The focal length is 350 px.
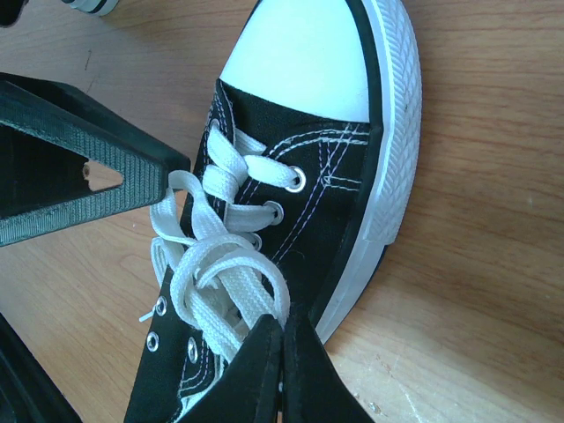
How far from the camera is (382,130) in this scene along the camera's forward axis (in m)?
0.108

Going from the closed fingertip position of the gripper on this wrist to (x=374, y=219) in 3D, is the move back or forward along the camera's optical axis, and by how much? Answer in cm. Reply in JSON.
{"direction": "forward", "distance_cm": 1.8}

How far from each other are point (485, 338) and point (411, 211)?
4.8 centimetres

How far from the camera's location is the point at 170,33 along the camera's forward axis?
22.5 centimetres

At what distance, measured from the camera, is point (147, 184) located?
0.438 feet

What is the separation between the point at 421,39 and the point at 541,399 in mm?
127

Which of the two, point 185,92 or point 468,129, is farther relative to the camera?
point 185,92

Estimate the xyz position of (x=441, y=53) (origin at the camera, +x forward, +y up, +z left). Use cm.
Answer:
(12.6, 5.8, -5.9)

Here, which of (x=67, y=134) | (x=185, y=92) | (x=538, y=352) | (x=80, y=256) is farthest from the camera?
(x=80, y=256)

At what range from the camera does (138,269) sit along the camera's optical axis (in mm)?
226

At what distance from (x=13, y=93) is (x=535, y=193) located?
177 millimetres

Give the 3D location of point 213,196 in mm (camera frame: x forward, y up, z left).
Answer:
(127, 5, 25)

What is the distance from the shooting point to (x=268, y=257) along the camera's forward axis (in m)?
0.133

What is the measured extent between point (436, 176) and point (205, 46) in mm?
154

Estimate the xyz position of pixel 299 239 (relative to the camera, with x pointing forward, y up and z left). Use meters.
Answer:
(0.124, -0.010, -0.006)

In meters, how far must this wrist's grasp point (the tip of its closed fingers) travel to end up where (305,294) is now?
0.028

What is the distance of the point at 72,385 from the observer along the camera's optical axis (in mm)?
266

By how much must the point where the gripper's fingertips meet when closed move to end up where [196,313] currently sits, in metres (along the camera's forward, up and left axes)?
(0.011, 0.002, 0.028)

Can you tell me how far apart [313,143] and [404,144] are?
1.17 inches

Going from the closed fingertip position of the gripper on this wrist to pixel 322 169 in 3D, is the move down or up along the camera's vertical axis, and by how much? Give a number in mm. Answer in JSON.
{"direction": "up", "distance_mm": 47}

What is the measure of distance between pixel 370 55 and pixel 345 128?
0.078 ft

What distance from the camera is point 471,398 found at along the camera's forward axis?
0.369 feet

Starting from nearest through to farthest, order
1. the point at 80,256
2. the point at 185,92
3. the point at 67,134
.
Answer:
the point at 67,134 → the point at 185,92 → the point at 80,256

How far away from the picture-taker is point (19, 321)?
337mm

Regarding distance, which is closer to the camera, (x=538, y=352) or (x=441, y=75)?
(x=538, y=352)

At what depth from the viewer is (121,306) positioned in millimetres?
235
